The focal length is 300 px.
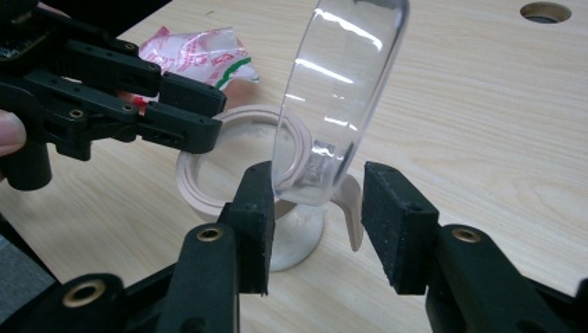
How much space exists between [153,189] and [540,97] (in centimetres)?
37.4

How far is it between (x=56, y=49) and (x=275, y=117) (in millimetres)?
128

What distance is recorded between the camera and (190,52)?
0.342 metres

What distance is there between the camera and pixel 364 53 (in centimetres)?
8.3

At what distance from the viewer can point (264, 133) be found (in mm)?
197

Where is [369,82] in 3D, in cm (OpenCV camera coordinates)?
(2.2, -2.4, 8.5)

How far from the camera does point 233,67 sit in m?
0.298

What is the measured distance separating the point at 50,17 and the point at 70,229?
0.627 feet

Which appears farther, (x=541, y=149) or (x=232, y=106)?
(x=232, y=106)

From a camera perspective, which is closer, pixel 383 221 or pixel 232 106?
pixel 383 221

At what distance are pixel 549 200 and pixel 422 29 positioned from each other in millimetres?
244

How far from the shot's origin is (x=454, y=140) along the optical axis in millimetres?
265

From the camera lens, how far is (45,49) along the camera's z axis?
0.159 meters

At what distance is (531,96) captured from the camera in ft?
0.919

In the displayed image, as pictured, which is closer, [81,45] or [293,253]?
[81,45]

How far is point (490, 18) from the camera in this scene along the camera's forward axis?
1.179 feet

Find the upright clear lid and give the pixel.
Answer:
[340,90]

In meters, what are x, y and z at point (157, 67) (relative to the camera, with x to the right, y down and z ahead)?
(-0.084, -0.062, 0.185)
